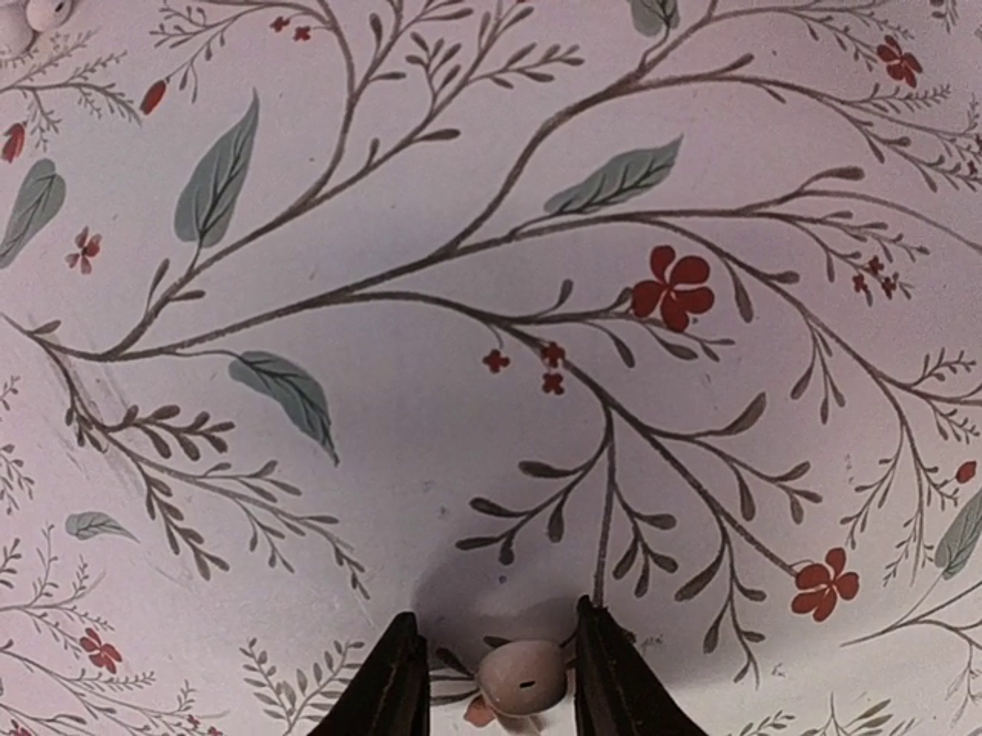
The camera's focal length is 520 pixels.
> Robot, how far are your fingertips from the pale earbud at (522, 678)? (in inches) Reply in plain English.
The gap from the gripper tips to the pale earbud at (522, 678) is around 0.4in.
